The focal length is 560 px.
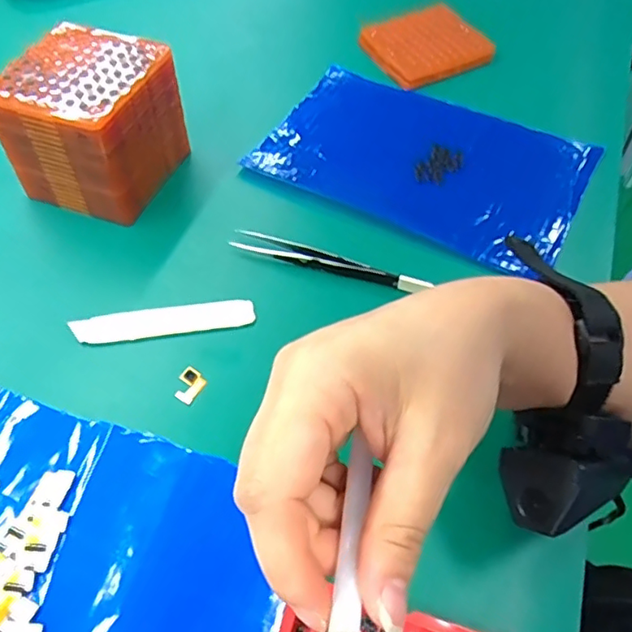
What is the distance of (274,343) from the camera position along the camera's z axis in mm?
318

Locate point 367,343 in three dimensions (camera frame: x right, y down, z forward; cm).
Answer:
(1.5, 0.8, 16.7)

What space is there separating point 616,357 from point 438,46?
345 mm

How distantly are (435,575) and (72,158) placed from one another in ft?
0.996

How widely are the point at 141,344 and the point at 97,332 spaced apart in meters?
0.027

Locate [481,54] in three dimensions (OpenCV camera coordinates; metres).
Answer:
(0.138, -0.218, 0.467)

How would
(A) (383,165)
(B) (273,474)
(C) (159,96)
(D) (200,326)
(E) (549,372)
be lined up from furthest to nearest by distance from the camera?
(A) (383,165)
(C) (159,96)
(D) (200,326)
(E) (549,372)
(B) (273,474)

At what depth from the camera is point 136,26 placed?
1.720 ft

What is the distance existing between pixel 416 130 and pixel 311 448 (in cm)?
33.3

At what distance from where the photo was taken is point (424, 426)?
0.165m

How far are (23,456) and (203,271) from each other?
0.141 m

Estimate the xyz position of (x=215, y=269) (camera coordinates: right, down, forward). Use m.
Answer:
(-0.063, -0.029, 0.351)

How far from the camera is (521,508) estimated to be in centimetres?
21.8

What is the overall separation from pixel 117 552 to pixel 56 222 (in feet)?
0.723

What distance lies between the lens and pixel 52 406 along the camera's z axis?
29.7 centimetres

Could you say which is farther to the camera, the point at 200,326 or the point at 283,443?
the point at 200,326

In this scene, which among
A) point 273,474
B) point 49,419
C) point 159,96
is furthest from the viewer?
point 159,96

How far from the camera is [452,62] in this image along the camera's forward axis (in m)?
0.464

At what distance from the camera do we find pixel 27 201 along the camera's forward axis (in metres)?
0.379

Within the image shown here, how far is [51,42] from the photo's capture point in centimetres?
35.5

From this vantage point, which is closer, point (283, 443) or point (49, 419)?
point (283, 443)

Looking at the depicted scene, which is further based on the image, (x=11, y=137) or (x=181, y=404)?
(x=11, y=137)

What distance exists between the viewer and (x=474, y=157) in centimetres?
41.0
